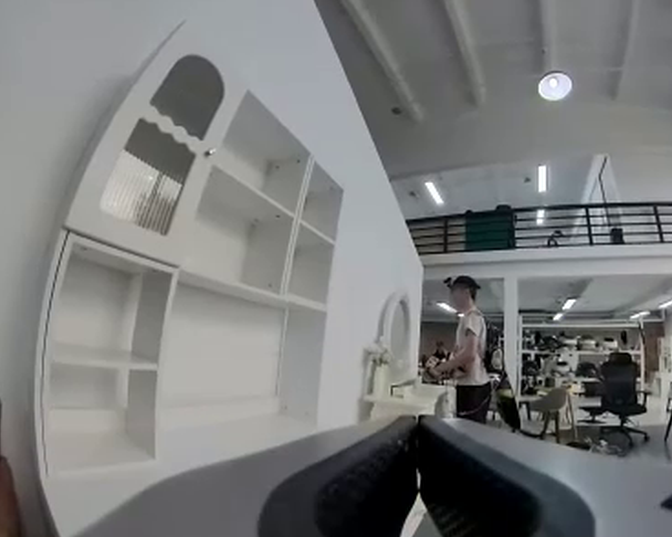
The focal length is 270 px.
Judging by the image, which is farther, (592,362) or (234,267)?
(592,362)

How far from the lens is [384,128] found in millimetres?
5912

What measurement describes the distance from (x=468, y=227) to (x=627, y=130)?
3954 millimetres

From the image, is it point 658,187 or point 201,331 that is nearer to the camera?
point 201,331

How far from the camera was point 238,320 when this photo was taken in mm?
1182

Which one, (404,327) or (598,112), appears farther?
(598,112)

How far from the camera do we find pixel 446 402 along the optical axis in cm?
195.7

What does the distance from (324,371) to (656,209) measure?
5.618 metres

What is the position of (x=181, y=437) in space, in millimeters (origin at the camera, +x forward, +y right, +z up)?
(803, -530, -531)

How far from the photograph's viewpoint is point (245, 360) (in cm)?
119.3

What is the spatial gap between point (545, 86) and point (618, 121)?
2441 mm

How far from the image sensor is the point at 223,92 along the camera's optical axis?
2.676ft

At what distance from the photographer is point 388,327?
6.943 feet

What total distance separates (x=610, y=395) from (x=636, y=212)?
324.8cm

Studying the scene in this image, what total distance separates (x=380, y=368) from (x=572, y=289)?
4615 mm

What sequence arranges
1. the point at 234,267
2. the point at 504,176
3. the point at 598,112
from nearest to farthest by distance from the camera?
the point at 234,267
the point at 598,112
the point at 504,176

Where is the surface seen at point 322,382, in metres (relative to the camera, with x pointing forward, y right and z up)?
(1.208, -0.076, -0.512)

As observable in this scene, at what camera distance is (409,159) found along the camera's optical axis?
228.89 inches

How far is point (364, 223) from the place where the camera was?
2047mm

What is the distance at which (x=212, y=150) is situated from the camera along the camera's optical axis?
0.794 m

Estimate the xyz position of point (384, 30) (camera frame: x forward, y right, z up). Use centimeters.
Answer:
(410.2, 61.1, 431.8)

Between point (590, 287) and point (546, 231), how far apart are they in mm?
1452

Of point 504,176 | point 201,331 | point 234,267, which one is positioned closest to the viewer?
point 201,331
